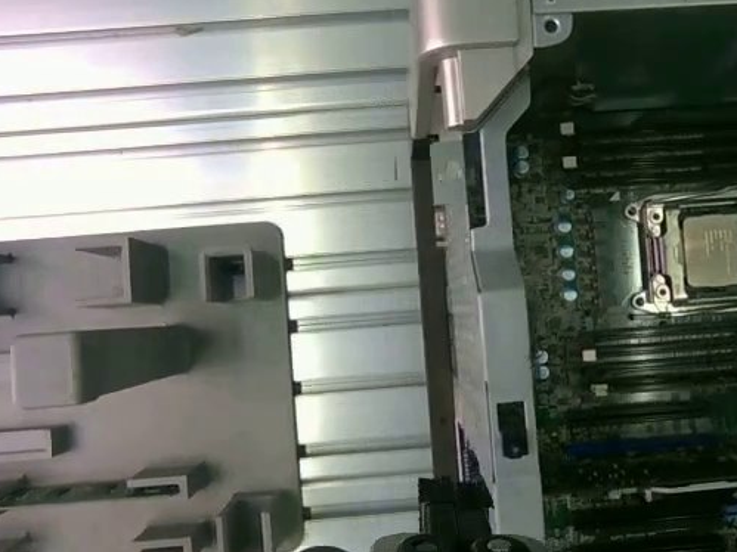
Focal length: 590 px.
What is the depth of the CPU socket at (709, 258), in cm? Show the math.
Physical span ≈ 7.3 cm
Edges: (704, 193), (713, 310)
Span in the image = sqrt((713 - 704)^2 + (310 - 193)^2) = 117 px
Distance = focal length * physical span / span in the image = 590 * 7.3 / 117 = 36.8 cm
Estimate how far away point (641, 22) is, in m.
0.230
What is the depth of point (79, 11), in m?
0.378
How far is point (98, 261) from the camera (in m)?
0.365
